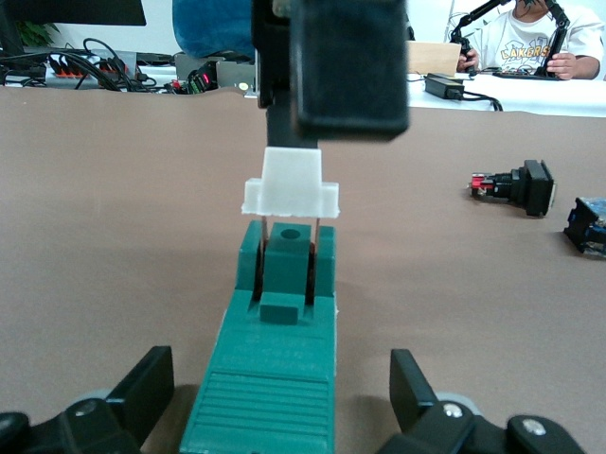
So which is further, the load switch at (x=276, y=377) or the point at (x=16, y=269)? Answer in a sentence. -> Between the load switch at (x=276, y=377) and the point at (x=16, y=269), the object deeper in the scene is the point at (x=16, y=269).
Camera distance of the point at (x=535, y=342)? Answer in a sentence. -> Looking through the camera, the point at (x=535, y=342) is about 7.1 inches away.
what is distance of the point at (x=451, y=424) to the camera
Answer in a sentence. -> The range from the camera to the point at (x=451, y=424) is 3.9 inches.
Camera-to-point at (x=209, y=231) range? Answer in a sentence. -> The scene depth at the point at (x=209, y=231) is 10.0 inches.
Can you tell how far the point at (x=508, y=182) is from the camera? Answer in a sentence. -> In this image, the depth of the point at (x=508, y=182) is roughly 12.4 inches.
